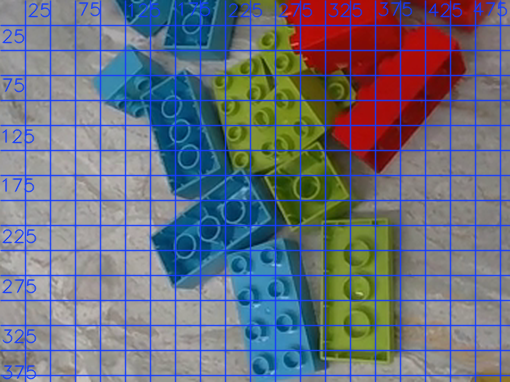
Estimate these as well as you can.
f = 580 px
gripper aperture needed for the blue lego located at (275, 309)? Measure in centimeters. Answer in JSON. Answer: {"answer_cm": 3.6}
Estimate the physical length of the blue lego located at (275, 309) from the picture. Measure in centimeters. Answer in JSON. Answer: {"answer_cm": 6.2}
